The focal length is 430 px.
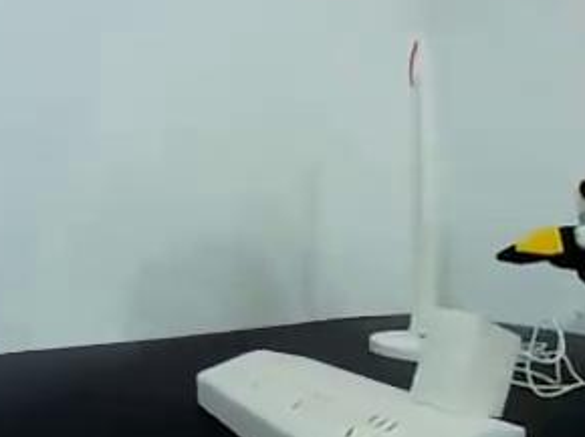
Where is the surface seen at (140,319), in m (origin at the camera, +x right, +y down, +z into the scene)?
(-0.224, 0.136, 0.584)

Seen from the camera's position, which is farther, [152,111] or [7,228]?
[152,111]

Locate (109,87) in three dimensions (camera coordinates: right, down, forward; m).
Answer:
(-0.272, -0.211, 0.586)

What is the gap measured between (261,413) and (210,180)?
0.497 m

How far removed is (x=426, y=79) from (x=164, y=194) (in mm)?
413

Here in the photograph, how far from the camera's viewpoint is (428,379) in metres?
0.203

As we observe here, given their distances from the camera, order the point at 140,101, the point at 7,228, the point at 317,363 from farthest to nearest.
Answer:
the point at 140,101, the point at 7,228, the point at 317,363

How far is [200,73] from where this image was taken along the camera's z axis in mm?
672

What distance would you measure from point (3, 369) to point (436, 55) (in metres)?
1.075

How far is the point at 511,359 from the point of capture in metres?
0.216

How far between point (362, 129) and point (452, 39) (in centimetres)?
38.1

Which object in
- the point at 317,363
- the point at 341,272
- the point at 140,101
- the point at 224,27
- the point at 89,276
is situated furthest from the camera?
the point at 341,272

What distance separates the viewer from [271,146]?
73.8 centimetres

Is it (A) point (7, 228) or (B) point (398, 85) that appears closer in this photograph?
(A) point (7, 228)

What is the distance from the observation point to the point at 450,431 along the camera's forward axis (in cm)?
15.9

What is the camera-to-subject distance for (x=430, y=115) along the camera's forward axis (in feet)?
1.839

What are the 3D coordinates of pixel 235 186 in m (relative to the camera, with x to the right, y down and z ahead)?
(-0.093, -0.054, 0.692)

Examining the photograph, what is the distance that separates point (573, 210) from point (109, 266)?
794 millimetres

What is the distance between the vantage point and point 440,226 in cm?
94.2

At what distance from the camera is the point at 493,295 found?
808 millimetres

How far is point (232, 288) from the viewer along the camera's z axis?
0.676 meters

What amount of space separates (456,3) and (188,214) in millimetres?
845

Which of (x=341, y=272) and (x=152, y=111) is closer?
(x=152, y=111)
